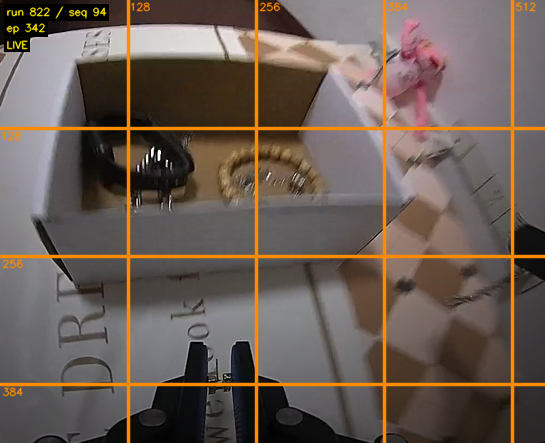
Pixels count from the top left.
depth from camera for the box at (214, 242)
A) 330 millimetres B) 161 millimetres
B
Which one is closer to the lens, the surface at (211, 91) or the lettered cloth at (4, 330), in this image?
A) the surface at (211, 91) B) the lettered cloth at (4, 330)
B
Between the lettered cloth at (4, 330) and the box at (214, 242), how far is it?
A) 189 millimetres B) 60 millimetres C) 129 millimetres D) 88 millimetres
C
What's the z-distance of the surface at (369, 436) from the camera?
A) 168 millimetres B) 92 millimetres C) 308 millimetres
A
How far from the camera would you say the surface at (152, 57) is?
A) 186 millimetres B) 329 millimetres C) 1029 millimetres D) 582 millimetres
A
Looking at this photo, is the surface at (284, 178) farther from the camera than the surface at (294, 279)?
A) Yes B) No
A
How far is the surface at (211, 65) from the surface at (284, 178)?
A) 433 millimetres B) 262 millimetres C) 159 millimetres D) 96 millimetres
D
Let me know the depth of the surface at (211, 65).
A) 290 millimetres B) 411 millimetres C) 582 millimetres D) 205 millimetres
D
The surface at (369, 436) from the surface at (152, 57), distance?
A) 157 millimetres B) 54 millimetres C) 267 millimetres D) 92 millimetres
C
